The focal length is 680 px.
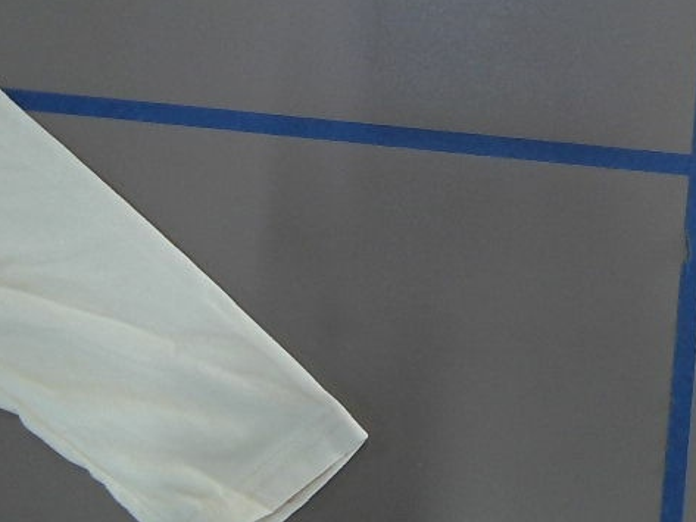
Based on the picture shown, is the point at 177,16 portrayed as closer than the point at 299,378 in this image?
No

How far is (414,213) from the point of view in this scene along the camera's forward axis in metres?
0.320

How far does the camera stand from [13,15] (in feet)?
1.149

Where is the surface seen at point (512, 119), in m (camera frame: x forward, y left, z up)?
(0.318, -0.078, 0.067)

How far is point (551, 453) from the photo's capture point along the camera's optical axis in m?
0.304

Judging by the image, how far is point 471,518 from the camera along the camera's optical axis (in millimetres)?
305

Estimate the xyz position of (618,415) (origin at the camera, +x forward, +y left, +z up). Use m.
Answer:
(0.302, -0.124, -0.071)

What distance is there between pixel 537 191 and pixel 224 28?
0.560 feet

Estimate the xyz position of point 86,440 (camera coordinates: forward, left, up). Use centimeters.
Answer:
(32.4, 12.1, -8.4)

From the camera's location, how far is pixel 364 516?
1.019 feet

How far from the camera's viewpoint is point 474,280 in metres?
0.314

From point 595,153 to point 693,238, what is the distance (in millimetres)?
60

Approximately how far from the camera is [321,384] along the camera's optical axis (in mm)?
318

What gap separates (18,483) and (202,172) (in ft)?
0.556

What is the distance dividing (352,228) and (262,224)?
0.043m

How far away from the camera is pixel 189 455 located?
317 mm

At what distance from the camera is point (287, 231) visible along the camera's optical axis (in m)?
0.326

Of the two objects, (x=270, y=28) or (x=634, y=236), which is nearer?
(x=634, y=236)

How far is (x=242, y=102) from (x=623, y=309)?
20.5cm

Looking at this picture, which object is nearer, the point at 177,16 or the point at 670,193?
the point at 670,193

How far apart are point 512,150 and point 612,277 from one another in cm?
7.5
